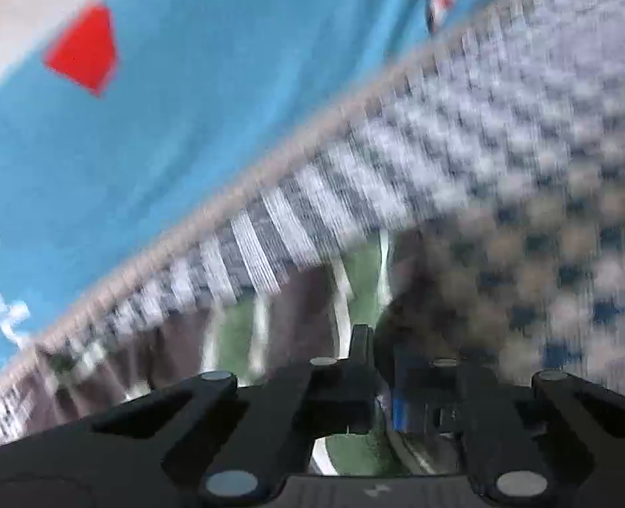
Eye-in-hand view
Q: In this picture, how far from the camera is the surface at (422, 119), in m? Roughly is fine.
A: The surface at (422, 119) sits about 0.27 m away.
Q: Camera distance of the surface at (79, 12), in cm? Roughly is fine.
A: 28 cm, roughly.
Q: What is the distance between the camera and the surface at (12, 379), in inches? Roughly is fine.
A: Maybe 13 in.
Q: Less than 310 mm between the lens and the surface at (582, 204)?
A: Yes.
